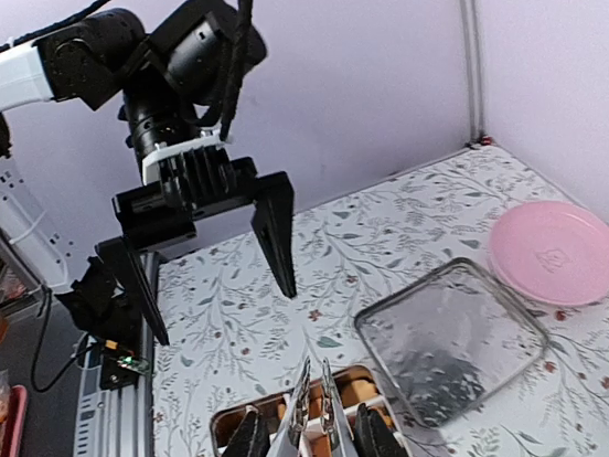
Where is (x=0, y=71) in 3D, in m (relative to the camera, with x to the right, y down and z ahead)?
(-0.265, -0.137, 0.233)

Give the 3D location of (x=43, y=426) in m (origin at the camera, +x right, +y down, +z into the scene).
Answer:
(-0.412, 0.311, 0.437)

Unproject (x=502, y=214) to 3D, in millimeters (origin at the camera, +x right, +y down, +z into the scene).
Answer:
(290, -21, 499)

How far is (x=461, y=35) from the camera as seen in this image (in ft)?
2.03

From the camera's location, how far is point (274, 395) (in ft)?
1.19

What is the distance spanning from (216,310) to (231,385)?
0.14 meters

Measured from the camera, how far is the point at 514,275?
44.1 cm

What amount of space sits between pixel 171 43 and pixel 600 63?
52.3cm

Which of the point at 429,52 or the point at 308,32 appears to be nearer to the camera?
the point at 308,32

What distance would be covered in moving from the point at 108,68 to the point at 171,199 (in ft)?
0.48

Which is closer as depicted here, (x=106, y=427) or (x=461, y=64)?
(x=106, y=427)

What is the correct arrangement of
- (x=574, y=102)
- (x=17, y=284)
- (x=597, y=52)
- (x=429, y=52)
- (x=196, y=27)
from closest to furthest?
(x=196, y=27)
(x=597, y=52)
(x=574, y=102)
(x=429, y=52)
(x=17, y=284)

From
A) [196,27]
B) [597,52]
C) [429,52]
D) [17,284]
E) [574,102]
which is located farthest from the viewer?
[17,284]

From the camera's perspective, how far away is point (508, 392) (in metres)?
0.34

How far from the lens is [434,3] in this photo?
575mm

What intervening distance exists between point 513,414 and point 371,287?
0.25 m

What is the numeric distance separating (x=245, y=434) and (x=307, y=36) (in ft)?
2.01

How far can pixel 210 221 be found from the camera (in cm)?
71.5

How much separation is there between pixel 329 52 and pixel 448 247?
0.38 metres

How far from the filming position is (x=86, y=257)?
0.46m

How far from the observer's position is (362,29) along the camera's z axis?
58.0 cm

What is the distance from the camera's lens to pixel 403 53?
2.036ft

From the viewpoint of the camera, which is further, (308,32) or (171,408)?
(308,32)
